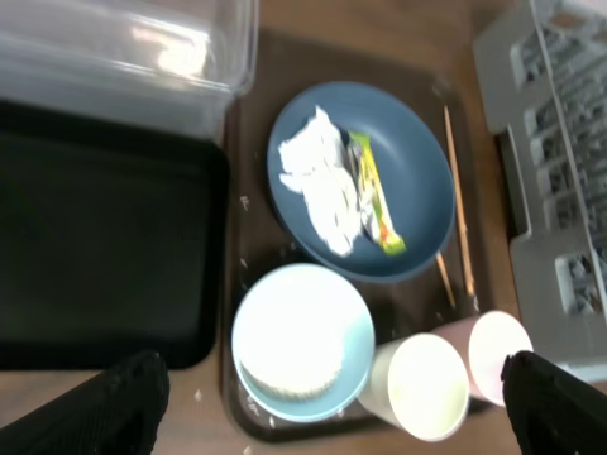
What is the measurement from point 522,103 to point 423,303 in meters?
0.289

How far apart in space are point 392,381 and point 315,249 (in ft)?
0.449

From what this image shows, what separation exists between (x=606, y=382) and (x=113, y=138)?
0.621 metres

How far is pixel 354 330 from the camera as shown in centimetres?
35.8

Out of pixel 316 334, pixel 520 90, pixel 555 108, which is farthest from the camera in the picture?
pixel 520 90

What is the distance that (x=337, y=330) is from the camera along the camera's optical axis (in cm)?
36.6

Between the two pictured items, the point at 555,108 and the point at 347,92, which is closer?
the point at 347,92

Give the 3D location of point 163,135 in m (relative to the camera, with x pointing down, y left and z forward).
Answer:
(-0.075, 0.113, 0.343)

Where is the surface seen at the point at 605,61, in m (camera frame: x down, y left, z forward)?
(-0.245, -0.443, 0.565)

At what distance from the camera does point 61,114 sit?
1.042ft

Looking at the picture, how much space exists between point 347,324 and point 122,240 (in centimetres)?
20.1

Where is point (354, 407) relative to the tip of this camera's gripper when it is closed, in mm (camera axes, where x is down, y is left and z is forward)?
(131, -41, 278)

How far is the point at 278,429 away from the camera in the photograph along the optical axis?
0.347 meters

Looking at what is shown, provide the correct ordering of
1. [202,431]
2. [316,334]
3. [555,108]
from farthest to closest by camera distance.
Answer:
1. [555,108]
2. [316,334]
3. [202,431]

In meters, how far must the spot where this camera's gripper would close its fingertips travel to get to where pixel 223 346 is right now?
0.271

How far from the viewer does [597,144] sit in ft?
1.837

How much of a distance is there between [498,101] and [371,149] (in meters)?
0.225

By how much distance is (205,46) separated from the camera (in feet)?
1.329

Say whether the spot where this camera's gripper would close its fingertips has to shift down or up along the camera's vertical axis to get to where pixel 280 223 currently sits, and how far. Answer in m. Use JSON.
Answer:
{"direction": "up", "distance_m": 0.038}

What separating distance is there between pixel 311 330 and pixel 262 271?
70 millimetres

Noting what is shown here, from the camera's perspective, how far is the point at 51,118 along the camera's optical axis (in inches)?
12.58

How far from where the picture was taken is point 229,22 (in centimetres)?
36.1

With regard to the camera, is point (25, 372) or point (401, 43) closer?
point (25, 372)

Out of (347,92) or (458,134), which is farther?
(458,134)

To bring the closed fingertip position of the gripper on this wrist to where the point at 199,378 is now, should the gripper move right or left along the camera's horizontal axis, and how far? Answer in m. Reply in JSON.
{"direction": "left", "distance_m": 0.089}

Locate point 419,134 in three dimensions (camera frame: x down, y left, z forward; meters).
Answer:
(-0.101, -0.126, 0.437)

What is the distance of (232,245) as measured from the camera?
372 mm
